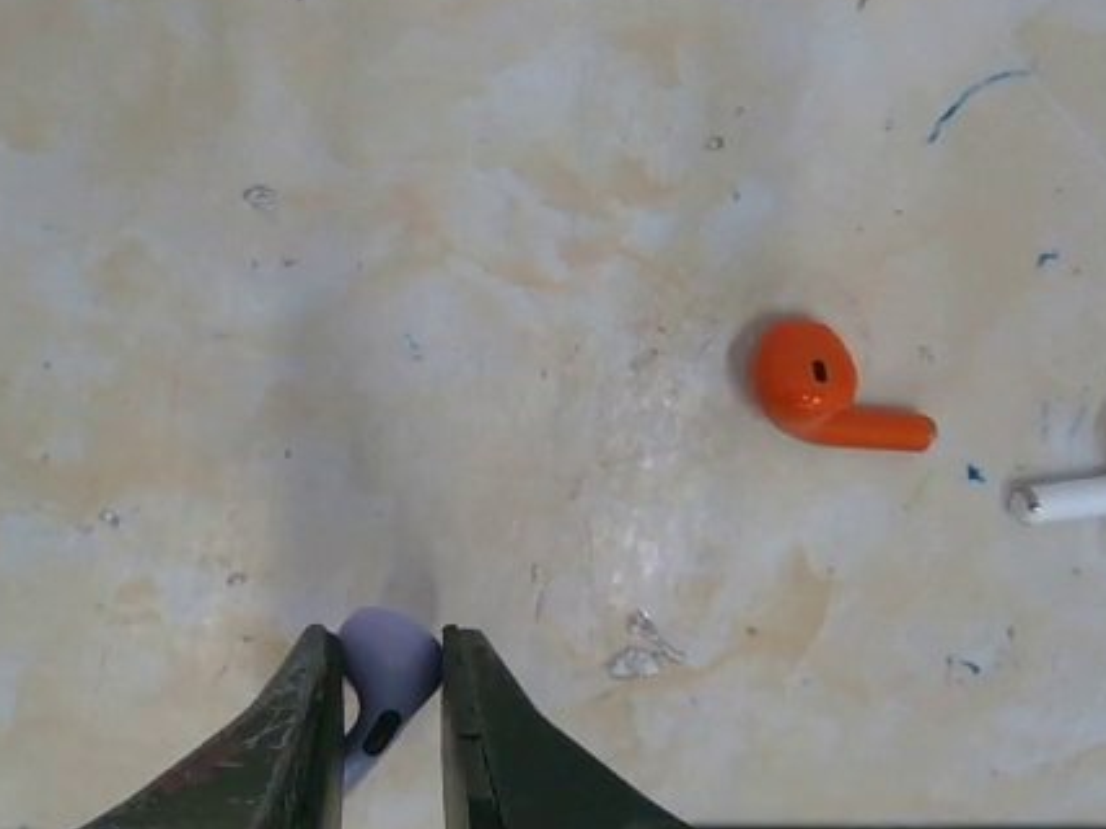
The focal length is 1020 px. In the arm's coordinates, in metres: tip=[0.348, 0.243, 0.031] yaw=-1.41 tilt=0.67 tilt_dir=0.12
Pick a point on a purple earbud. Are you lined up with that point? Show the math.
Purple earbud: pixel (387, 661)
Going straight down, the gripper lands at: (404, 646)
Error right in the image ≈ -0.003 m
Error up in the image ≈ 0.002 m
Image right, in the arm's axes = (cos(yaw), sin(yaw)) = (cos(-1.41), sin(-1.41)) = (0.160, -0.987)
Image up, in the arm's axes = (-sin(yaw), cos(yaw)) = (0.987, 0.160)
Move = error right × image right + error up × image up = -0.003 × (0.160, -0.987) + 0.002 × (0.987, 0.160) = (0.001, 0.003) m
Goal = tip + move = (0.348, 0.243) + (0.001, 0.003) = (0.349, 0.246) m
Distance to move = √(0.001² + 0.003²) = 0.003 m
Lined up (within 0.02 m)? 0.003 < 0.02, so yes
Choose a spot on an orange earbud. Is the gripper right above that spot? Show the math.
Orange earbud: pixel (824, 387)
Going straight down, the gripper lands at: (404, 646)
Error right in the image ≈ 0.061 m
Error up in the image ≈ 0.039 m
Image right, in the arm's axes = (cos(yaw), sin(yaw)) = (cos(-1.41), sin(-1.41)) = (0.160, -0.987)
Image up, in the arm's axes = (-sin(yaw), cos(yaw)) = (0.987, 0.160)
Move = error right × image right + error up × image up = 0.061 × (0.160, -0.987) + 0.039 × (0.987, 0.160) = (0.048, -0.054) m
Goal = tip + move = (0.348, 0.243) + (0.048, -0.054) = (0.396, 0.189) m
Distance to move = √(0.048² + (-0.054)²) = 0.072 m
Lined up (within 0.02 m)? 0.072 ≥ 0.02, so no
